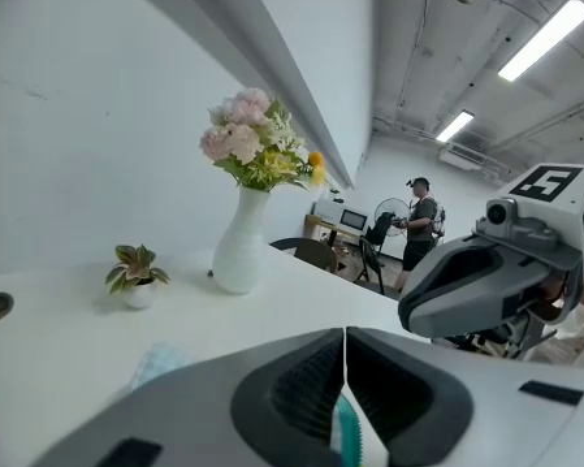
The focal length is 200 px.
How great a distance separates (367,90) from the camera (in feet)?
6.79

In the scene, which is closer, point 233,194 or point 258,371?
point 258,371

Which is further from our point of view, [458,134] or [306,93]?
[458,134]

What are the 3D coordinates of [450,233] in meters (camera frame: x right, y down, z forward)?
(3.570, -0.003, 3.515)

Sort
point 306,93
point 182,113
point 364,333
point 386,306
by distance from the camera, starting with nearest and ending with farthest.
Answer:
1. point 364,333
2. point 386,306
3. point 182,113
4. point 306,93

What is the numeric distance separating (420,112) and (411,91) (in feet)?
2.09

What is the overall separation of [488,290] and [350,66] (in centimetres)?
176.5

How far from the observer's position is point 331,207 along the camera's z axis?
203.3 centimetres

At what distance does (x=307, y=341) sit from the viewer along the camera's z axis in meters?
0.09

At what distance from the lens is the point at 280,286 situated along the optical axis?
44.8cm

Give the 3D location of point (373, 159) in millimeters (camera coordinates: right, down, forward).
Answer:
(1872, -1788, 4173)

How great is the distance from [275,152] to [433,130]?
14.488 feet

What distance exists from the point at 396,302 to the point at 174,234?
74.4cm

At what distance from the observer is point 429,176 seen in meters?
3.69

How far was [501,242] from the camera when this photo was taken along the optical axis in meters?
0.10

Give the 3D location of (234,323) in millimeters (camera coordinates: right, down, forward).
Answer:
(-94, 140, 300)

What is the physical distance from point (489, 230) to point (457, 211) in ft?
16.12

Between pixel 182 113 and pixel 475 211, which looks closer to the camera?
pixel 182 113

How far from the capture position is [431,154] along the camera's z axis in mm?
3656

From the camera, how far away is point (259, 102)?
0.876 ft

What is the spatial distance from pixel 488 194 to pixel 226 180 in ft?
17.64

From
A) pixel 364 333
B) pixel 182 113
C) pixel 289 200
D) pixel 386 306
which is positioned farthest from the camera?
pixel 289 200

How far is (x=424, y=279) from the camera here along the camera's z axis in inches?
4.30
